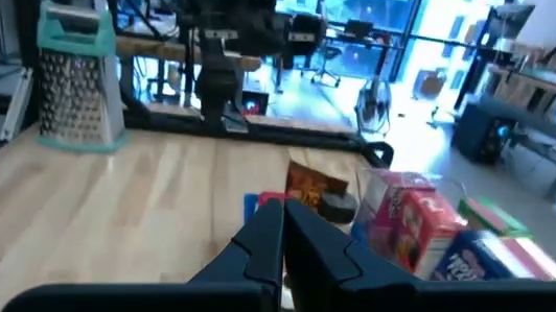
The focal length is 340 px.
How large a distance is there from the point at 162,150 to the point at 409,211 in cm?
46.9

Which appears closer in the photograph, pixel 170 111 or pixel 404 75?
pixel 170 111

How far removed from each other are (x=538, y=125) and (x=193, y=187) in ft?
11.857

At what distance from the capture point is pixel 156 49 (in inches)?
64.12

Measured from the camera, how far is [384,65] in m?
4.791

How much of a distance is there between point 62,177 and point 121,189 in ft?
0.320

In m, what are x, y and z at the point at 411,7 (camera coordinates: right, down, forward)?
(1.705, -1.905, 4.469)

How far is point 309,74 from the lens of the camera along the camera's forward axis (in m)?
5.111

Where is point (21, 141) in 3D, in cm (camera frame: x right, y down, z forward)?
(-47.2, -2.7, 59.3)

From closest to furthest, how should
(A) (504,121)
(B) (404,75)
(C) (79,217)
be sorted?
(C) (79,217), (A) (504,121), (B) (404,75)

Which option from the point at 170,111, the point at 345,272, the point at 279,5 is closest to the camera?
the point at 345,272

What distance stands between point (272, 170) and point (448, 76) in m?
4.788

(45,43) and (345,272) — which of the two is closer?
(345,272)

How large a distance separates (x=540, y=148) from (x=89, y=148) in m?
3.730

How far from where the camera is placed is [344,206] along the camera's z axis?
1.255ft

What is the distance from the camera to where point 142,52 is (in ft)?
5.328

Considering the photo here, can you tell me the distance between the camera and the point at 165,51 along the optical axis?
1636 mm

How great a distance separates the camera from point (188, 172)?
0.606 m

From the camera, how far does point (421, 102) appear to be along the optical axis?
15.985 ft

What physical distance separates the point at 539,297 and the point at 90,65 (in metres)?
0.647

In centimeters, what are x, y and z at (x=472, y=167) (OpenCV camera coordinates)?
(187.2, 11.2, 337.7)

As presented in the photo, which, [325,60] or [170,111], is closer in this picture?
[170,111]

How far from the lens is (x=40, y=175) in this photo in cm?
51.2
